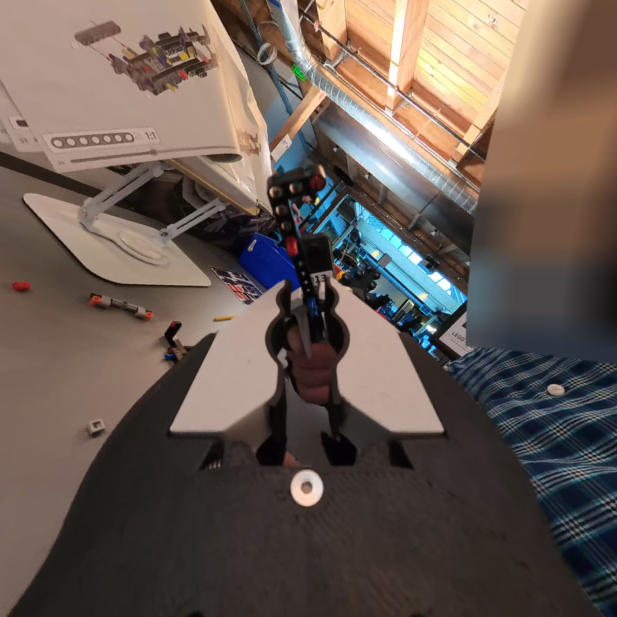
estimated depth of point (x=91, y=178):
488 mm
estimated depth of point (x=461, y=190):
3535 mm
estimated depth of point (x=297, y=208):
4654 mm
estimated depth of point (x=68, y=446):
161 mm
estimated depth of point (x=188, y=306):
385 mm
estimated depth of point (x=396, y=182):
4247 mm
